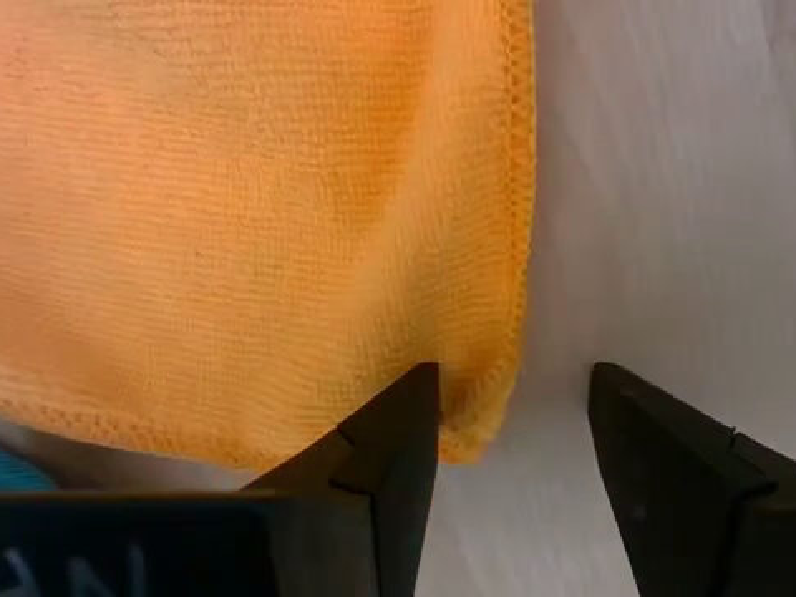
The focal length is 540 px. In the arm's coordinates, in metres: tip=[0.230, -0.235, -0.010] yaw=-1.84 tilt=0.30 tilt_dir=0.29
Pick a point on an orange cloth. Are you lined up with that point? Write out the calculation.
Orange cloth: pixel (234, 168)
Where the gripper would land: (515, 397)
Gap right in the image ≈ -0.055 m
Gap up in the image ≈ 0.047 m
Image right, in the arm's axes = (cos(yaw), sin(yaw)) = (cos(-1.84), sin(-1.84)) = (-0.266, -0.964)
Image up, in the arm's axes = (-sin(yaw), cos(yaw)) = (0.964, -0.266)
Move = gap right · image right + gap up · image up = -0.055 · (-0.266, -0.964) + 0.047 · (0.964, -0.266) = (0.060, 0.041) m
Target = tip + move = (0.230, -0.235) + (0.060, 0.041) = (0.290, -0.194) m
Distance to move = √(0.060² + 0.041²) = 0.073 m
Lined up (within 0.02 m)? 0.073 ≥ 0.02, so no
